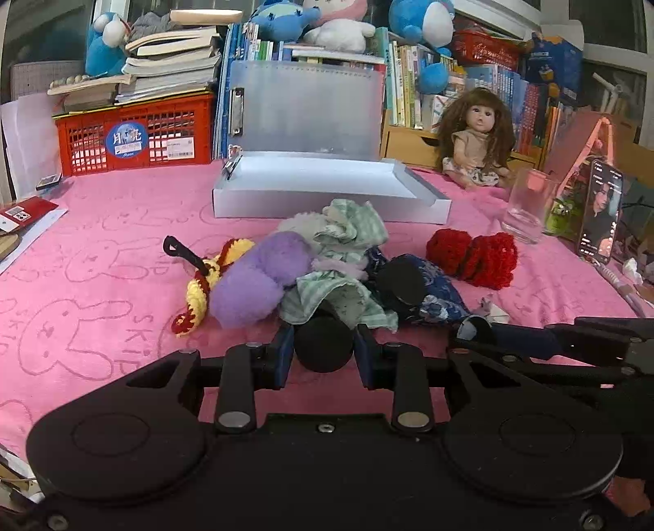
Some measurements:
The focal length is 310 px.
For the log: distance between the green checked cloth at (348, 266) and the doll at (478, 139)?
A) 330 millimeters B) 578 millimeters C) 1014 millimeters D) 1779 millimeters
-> B) 578 millimeters
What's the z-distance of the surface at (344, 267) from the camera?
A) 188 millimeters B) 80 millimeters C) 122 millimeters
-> A) 188 millimeters
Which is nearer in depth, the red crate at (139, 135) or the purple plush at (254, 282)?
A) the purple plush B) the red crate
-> A) the purple plush
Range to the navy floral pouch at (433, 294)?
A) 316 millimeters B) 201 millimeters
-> B) 201 millimeters
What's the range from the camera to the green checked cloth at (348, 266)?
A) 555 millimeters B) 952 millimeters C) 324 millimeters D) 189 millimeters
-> D) 189 millimeters
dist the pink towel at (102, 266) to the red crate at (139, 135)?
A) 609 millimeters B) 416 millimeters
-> B) 416 millimeters
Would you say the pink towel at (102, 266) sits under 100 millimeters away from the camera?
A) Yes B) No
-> B) No
